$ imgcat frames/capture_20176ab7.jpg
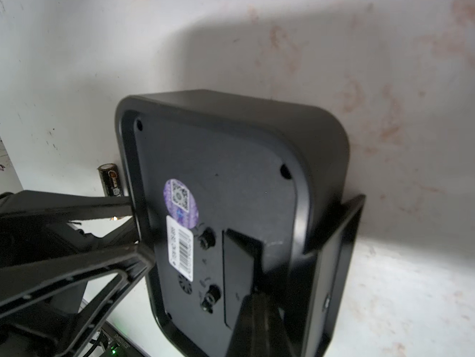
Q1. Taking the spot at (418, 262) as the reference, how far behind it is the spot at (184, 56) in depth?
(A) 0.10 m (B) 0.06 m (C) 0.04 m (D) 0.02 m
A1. C

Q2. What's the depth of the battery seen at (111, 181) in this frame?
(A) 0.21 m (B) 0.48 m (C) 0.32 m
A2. A

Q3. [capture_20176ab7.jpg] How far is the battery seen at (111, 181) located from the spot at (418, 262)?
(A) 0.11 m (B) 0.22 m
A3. B

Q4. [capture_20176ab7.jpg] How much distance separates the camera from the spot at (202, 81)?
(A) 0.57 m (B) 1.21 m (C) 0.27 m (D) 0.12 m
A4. D

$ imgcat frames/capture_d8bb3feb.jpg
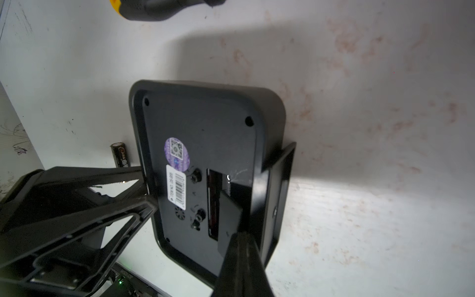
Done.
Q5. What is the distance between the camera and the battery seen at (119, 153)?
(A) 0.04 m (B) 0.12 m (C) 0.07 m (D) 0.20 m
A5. D

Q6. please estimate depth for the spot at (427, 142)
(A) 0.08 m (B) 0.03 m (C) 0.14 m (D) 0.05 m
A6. A

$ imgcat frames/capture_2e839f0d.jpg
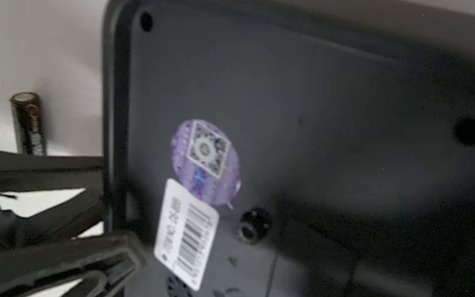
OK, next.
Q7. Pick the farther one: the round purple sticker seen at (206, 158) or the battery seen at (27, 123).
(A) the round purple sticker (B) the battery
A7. B

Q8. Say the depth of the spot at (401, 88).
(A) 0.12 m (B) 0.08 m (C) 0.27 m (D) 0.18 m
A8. B

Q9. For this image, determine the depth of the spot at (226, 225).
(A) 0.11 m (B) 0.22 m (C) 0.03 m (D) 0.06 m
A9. A

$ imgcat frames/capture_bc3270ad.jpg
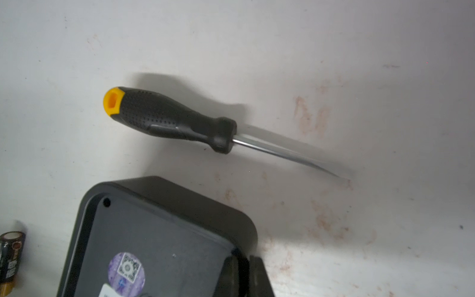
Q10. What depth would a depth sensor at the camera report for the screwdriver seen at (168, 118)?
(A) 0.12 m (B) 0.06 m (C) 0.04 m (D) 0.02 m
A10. A

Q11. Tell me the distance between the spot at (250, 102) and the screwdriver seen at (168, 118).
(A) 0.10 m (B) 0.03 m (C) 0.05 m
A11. C

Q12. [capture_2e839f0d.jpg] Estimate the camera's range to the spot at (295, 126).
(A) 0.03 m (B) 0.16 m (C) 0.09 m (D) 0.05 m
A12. C

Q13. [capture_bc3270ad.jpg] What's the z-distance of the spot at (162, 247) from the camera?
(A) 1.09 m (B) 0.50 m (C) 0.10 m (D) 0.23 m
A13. C

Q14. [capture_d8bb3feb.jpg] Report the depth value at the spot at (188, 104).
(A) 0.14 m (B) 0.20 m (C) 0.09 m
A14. C

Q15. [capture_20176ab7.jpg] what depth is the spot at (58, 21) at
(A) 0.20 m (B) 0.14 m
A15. A

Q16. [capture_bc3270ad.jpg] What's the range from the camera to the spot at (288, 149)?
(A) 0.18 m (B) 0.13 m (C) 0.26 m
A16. B

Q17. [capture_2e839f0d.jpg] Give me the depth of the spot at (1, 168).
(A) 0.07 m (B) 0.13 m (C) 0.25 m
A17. B

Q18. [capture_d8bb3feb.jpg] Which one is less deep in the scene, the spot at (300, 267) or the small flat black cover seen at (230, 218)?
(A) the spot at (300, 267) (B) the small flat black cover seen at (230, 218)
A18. B

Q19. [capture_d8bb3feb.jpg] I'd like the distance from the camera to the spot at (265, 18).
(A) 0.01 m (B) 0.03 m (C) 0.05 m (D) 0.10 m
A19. D

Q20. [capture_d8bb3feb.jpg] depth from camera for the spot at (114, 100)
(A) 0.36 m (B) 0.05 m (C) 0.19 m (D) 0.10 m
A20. C

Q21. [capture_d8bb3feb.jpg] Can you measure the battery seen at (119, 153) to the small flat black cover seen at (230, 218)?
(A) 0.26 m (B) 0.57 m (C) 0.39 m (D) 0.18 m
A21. D

